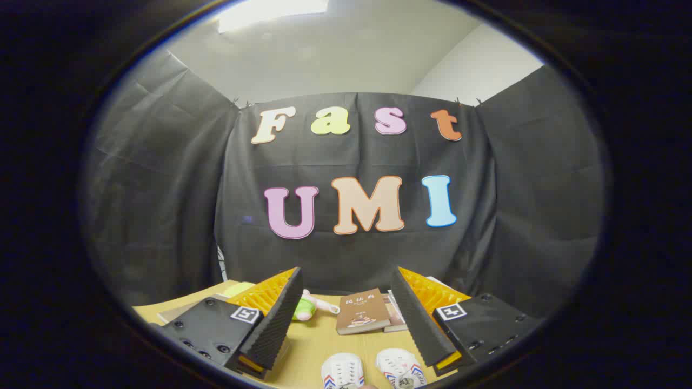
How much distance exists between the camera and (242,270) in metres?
0.828

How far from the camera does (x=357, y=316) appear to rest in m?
0.454

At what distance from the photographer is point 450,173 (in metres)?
0.904

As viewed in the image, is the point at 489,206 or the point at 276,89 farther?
the point at 276,89

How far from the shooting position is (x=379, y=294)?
1.892 feet

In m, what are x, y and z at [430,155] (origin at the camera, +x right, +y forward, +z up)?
(0.467, 0.938, 0.311)

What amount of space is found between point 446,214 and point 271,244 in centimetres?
97.1

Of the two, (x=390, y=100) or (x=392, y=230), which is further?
(x=390, y=100)

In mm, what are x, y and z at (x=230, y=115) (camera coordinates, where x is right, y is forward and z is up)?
(-867, 916, 710)

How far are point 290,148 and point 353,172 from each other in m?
0.421

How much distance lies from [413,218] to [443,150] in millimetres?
521

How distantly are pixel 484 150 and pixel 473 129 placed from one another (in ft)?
0.661

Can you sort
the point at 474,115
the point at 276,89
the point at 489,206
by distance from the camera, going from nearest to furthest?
the point at 489,206 < the point at 474,115 < the point at 276,89

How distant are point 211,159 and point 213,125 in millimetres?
270

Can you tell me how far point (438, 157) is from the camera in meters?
0.935

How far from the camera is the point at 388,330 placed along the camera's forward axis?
0.383 meters

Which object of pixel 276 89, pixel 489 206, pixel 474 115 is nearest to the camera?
pixel 489 206

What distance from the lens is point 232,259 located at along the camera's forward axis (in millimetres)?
832

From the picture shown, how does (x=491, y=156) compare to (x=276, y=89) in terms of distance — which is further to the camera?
(x=276, y=89)

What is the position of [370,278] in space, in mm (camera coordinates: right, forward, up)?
(104, 839, -460)

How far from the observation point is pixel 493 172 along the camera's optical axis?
2.802 ft

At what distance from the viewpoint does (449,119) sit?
981mm

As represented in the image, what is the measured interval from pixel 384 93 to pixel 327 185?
0.893 metres
